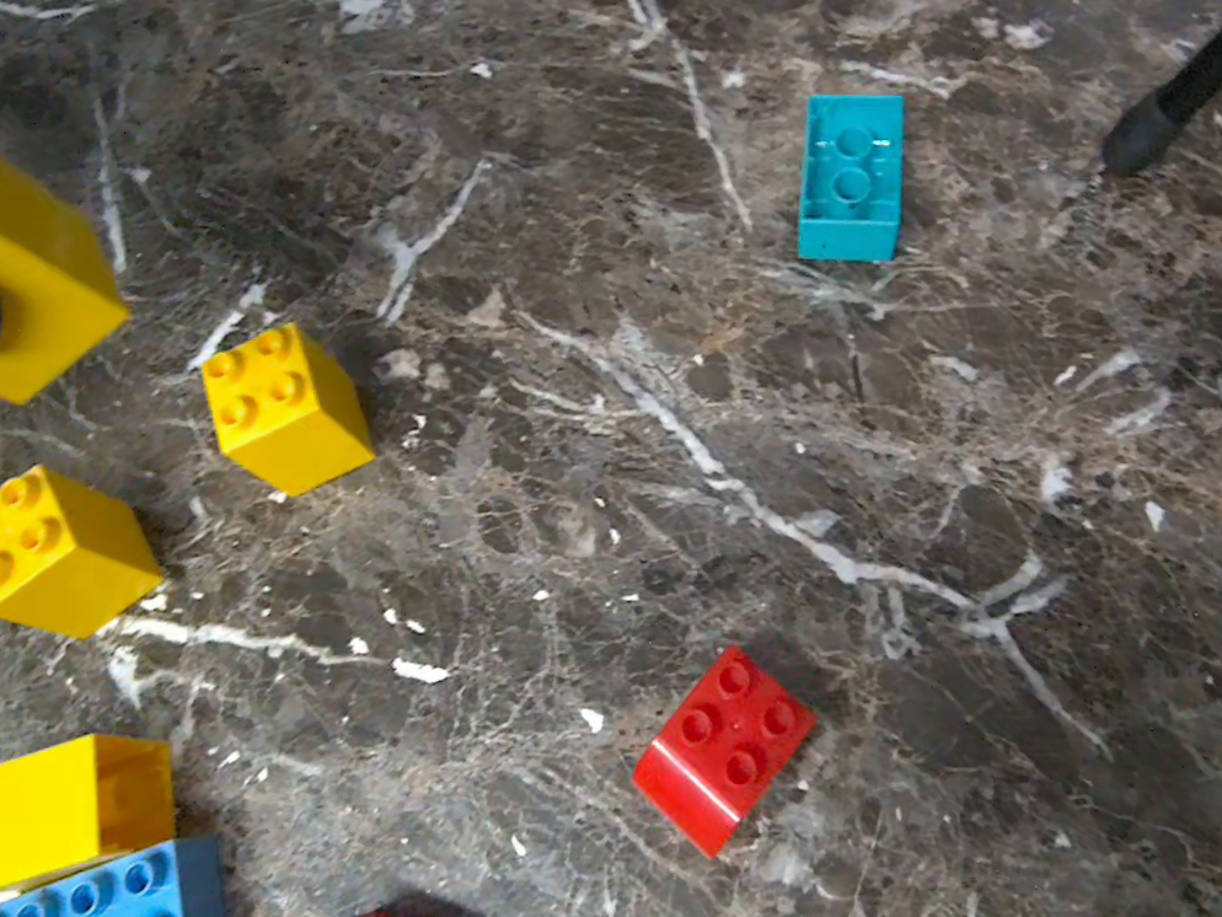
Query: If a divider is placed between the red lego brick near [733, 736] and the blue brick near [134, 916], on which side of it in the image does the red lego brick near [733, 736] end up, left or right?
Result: right
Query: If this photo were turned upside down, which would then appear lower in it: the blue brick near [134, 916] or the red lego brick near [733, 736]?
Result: the red lego brick
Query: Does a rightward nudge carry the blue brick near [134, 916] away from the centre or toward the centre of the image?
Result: toward the centre
